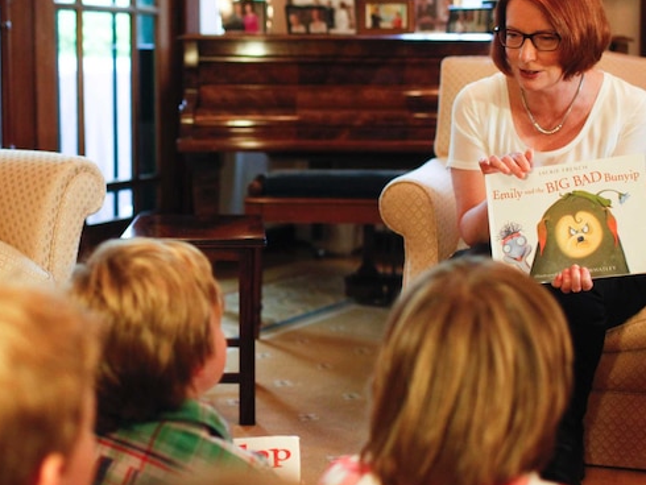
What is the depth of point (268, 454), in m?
1.702
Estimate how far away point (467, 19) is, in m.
4.191
